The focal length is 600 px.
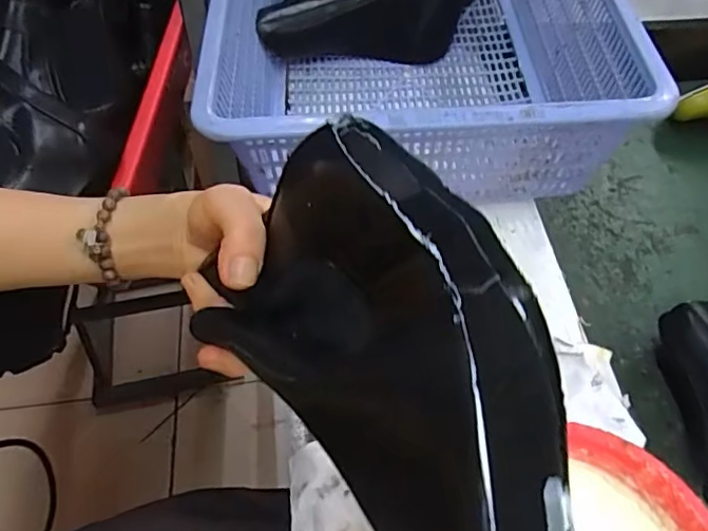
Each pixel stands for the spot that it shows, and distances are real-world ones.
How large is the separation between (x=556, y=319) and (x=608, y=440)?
13.0 centimetres

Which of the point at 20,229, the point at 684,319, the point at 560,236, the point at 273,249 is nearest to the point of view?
the point at 273,249

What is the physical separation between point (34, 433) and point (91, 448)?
0.110 m

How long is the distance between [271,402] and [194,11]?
2.756ft

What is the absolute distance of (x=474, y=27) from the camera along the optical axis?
0.737 metres

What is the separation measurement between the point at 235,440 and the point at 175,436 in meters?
0.121

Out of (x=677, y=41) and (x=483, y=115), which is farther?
(x=677, y=41)

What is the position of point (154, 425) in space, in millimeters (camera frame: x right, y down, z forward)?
(-401, 318, 1250)

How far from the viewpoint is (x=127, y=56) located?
61.2cm

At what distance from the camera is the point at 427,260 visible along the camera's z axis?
24.0 cm

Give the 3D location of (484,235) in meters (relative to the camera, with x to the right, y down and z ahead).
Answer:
(0.060, -0.014, 0.273)

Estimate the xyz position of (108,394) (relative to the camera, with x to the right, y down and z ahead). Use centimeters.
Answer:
(-49.9, 25.6, 125.7)

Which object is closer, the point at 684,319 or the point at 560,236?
the point at 684,319

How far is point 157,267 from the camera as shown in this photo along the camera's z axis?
1.257 feet

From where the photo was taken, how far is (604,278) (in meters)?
0.590

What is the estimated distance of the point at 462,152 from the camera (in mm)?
494

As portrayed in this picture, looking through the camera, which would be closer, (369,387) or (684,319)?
(369,387)

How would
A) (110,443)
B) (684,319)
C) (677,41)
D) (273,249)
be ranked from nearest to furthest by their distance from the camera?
(273,249)
(684,319)
(677,41)
(110,443)

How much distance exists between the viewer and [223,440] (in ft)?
4.081

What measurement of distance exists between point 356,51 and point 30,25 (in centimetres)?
33.5

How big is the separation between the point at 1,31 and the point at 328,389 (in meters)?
0.464

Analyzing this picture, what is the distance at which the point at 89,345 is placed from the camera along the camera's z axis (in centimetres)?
124.4

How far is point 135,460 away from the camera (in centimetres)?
122.1
